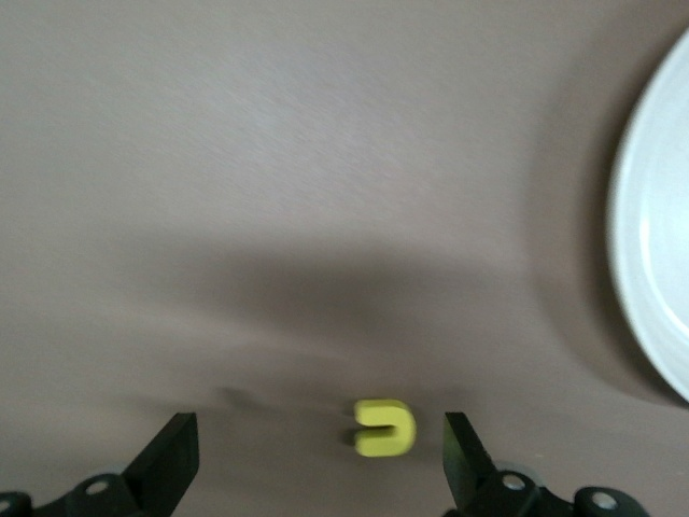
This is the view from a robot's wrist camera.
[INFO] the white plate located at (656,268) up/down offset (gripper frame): 5.9 cm up
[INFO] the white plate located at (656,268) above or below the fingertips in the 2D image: Above
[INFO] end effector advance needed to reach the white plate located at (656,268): 1.8 cm
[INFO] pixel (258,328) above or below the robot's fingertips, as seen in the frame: Above
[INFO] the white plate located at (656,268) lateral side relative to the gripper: Right
